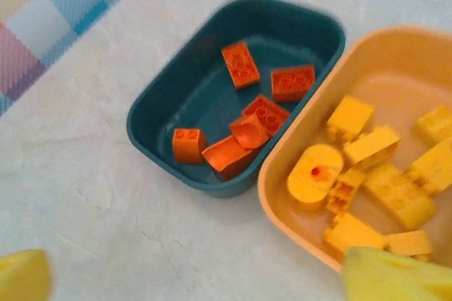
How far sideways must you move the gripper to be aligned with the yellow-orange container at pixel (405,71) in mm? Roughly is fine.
Right: 229mm
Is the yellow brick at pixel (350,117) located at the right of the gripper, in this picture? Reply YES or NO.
YES
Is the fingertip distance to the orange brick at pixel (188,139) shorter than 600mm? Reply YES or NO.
YES
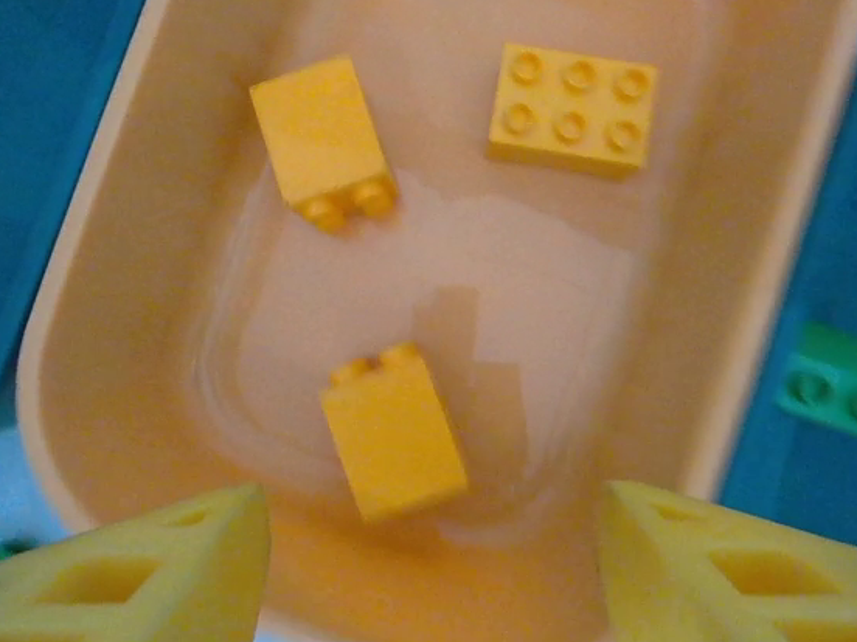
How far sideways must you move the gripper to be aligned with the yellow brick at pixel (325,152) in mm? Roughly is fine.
Left: 29mm
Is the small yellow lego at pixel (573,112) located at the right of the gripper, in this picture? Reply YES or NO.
YES
